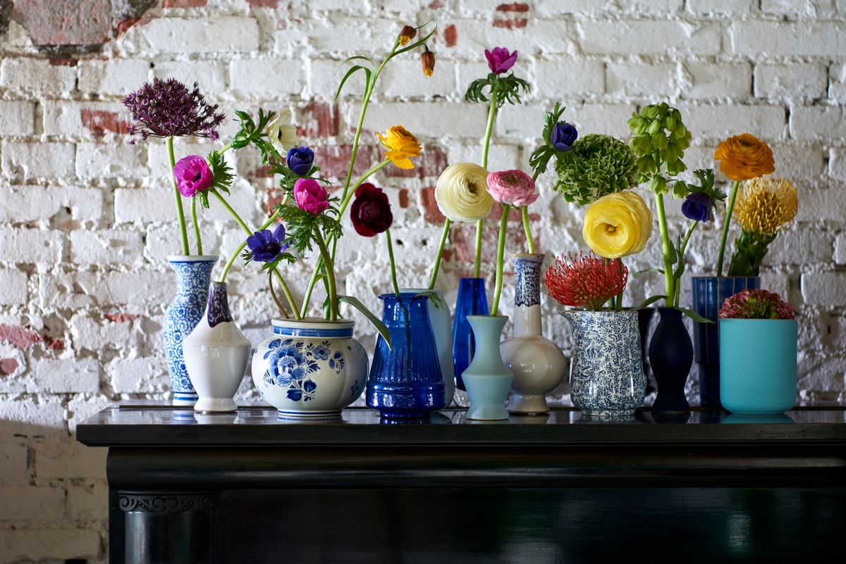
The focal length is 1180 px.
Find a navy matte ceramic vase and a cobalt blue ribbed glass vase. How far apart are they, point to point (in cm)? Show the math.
Navy matte ceramic vase: pixel (709, 331), depth: about 162.6 cm
Cobalt blue ribbed glass vase: pixel (406, 361), depth: about 149.0 cm
Gap in the image plane: about 41.7 cm
Depth gap = 162.6 - 149.0 = 13.6 cm
Straight-line distance = sqrt(gap in the image plane^2 + depth gap^2) = sqrt(41.7^2 + 13.6^2) = 43.9 cm
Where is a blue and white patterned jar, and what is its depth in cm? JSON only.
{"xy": [185, 317], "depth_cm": 157.0}
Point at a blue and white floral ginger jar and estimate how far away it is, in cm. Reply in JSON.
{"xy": [309, 368], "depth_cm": 145.3}
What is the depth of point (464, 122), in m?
1.740
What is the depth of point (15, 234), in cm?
172.0
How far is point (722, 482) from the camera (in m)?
1.436
